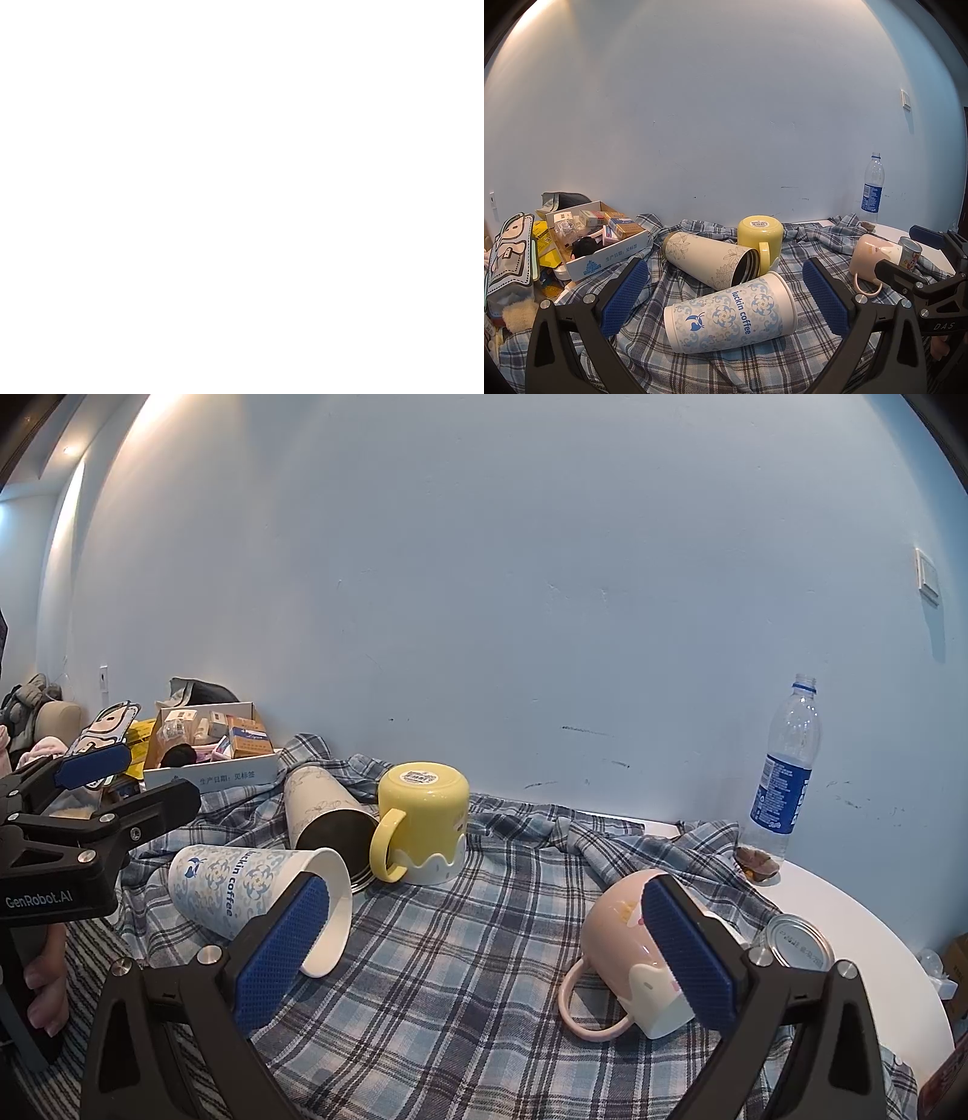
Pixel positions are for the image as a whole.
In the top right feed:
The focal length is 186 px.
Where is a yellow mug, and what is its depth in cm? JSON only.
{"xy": [761, 236], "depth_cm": 29.5}
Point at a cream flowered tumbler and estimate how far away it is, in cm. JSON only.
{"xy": [710, 260], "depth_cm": 25.8}
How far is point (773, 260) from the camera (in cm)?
30.9
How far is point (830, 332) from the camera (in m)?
0.18
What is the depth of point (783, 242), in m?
0.43
